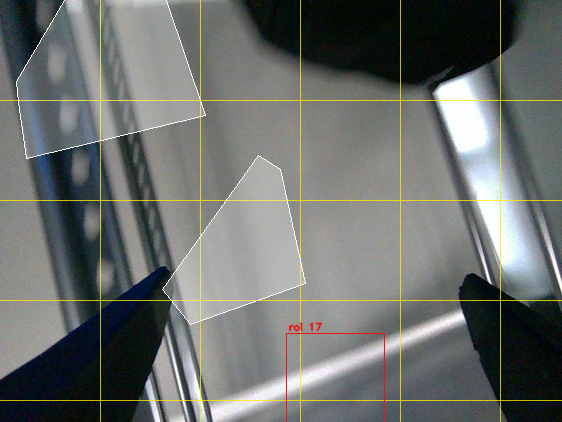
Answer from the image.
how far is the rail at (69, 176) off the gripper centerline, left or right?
left by 192 mm
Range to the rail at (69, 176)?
about 300 mm
